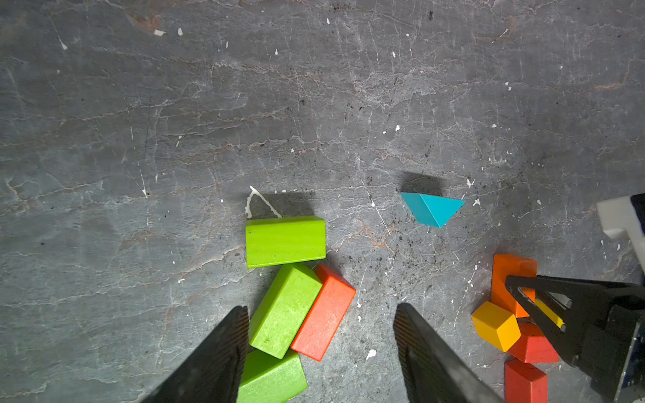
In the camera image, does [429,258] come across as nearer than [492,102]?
Yes

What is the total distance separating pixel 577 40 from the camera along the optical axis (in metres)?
0.32

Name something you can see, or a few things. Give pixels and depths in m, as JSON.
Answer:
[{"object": "red bar", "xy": [328, 324], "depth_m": 0.182}, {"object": "green bar", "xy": [284, 310], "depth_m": 0.171}]

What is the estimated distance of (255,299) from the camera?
193mm

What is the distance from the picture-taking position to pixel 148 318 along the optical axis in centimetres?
17.0

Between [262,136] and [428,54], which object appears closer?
[262,136]

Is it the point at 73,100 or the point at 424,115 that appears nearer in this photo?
the point at 73,100

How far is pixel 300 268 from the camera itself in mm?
180

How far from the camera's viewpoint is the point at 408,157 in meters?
0.23

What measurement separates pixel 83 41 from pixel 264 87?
12.2cm

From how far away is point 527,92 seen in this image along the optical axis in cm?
28.7

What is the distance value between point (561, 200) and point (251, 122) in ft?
1.36

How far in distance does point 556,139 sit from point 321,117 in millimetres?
335

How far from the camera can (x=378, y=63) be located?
222mm

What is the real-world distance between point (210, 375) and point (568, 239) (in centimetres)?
45.7

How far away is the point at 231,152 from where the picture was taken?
0.18 metres

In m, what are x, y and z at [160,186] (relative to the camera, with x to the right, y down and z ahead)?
(-0.122, -0.006, 0.170)

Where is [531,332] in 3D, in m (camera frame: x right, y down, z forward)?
(0.244, 0.151, 0.263)
